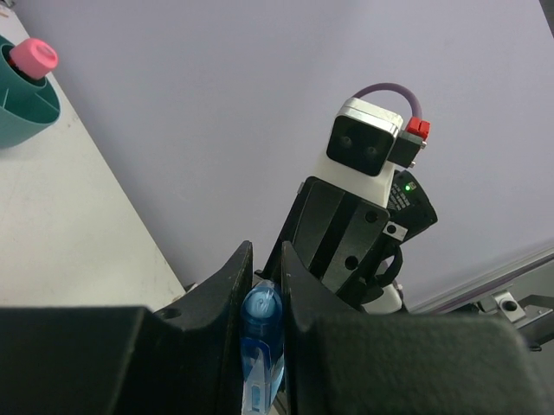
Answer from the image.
Input: How far is point (349, 223) from where the picture was taken?
Output: 214 mm
Input: State how much farther from the camera point (102, 251) is than point (32, 231).
Output: 112 mm
Input: Find the distance between point (282, 181) and the camera.
Output: 764 mm
Input: Estimate the real-world distance between point (349, 223) and point (282, 181).
Output: 556 mm
